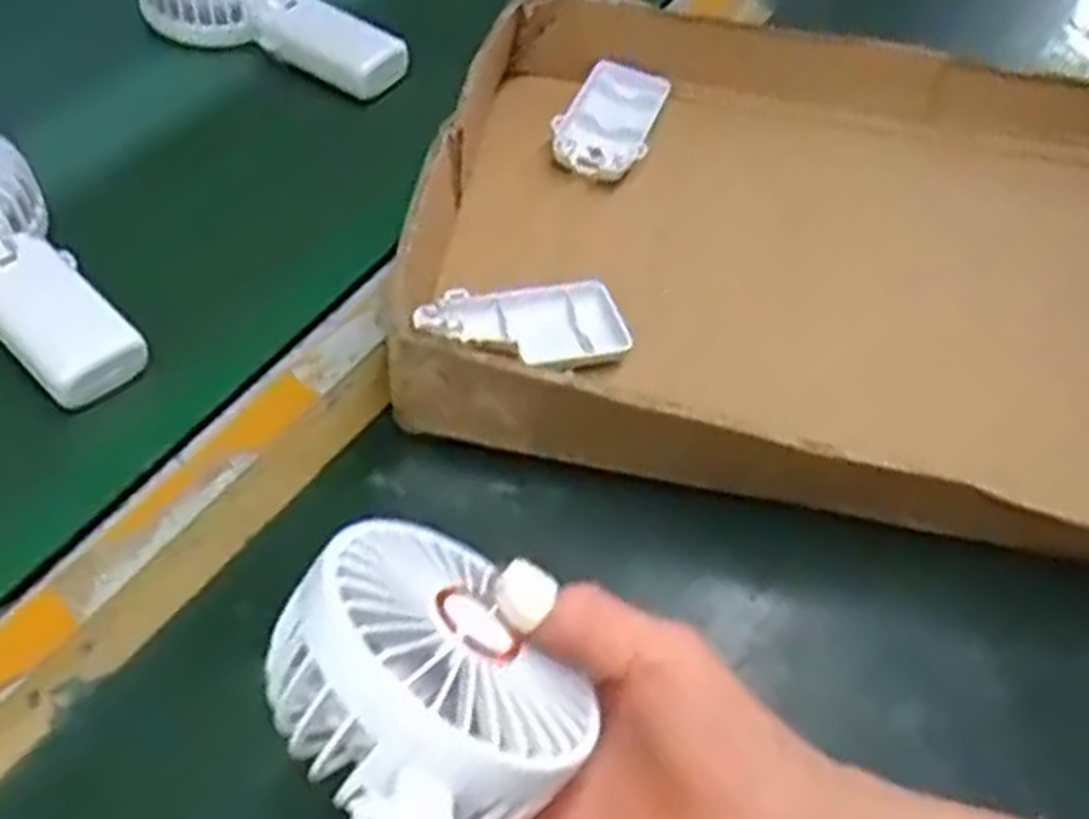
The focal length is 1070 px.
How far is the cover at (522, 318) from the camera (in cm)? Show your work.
Opposite edges: (414, 328), (621, 314)
Real size ≈ 9.4 cm
Size in pixels = √((621 − 414)² + (328 − 314)²) = 207 px
Depth = focal length × real size / size in pixels = 1070 × 9.4 / 207 = 48.6 cm
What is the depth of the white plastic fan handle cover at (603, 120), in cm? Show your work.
Opposite edges: (627, 65), (583, 176)
Real size ≈ 6.6 cm
Size in pixels = √((627 − 583)² + (176 − 65)²) = 119 px
Depth = focal length × real size / size in pixels = 1070 × 6.6 / 119 = 59.3 cm
